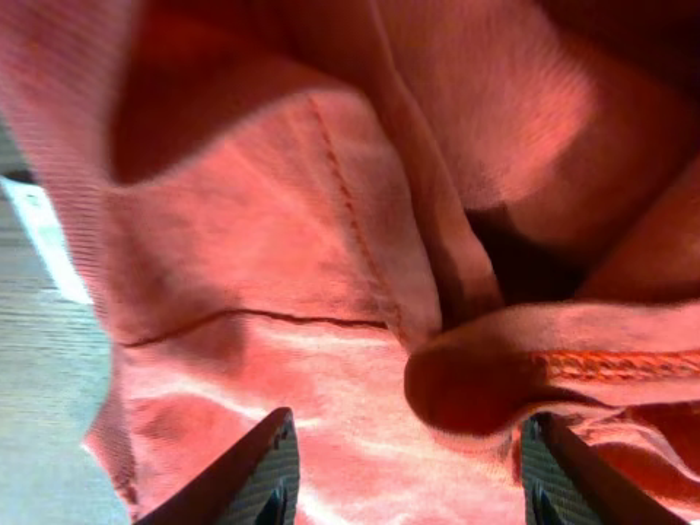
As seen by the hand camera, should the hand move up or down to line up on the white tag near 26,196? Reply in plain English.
It has to go up to point at the white tag near 26,196.
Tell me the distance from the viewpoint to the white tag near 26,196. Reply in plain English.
Close to 9.5 centimeters.
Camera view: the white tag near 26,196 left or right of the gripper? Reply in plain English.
left
